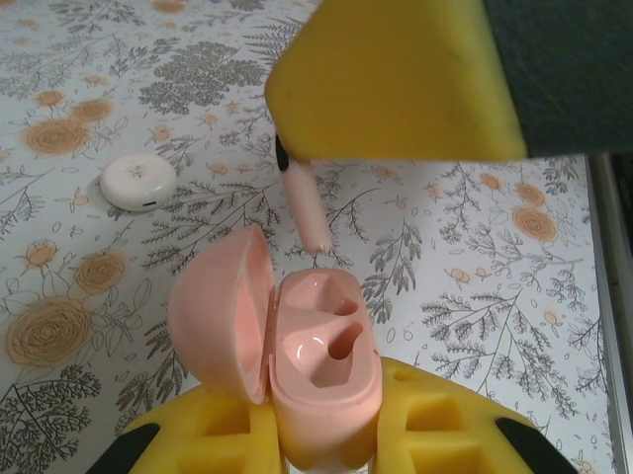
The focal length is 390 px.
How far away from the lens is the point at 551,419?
0.22m

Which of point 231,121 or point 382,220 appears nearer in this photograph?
point 382,220

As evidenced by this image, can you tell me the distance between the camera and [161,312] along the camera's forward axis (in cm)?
22.3

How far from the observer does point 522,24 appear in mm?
43

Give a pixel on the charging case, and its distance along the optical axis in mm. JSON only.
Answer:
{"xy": [321, 366], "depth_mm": 73}

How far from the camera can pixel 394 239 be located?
292 millimetres

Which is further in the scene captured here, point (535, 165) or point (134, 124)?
point (535, 165)

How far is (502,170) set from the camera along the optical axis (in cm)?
37.7

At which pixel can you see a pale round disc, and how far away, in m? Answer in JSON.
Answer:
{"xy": [139, 182], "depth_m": 0.258}

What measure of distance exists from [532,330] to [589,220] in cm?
15.7

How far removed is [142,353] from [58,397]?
0.04m

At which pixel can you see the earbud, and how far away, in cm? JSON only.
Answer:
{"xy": [305, 197], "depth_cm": 7.3}

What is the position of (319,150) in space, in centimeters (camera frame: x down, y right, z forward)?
(-1.5, 0.0, 6.5)

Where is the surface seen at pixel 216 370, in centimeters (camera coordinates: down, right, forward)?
(2.1, -1.6, 6.1)

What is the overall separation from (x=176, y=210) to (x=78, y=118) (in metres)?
0.14

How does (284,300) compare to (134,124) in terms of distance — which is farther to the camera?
(134,124)

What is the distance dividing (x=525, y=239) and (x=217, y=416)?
31.5cm

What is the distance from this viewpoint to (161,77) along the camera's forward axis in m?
0.38

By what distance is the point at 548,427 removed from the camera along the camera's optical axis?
0.714 feet

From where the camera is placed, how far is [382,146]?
0.06 metres
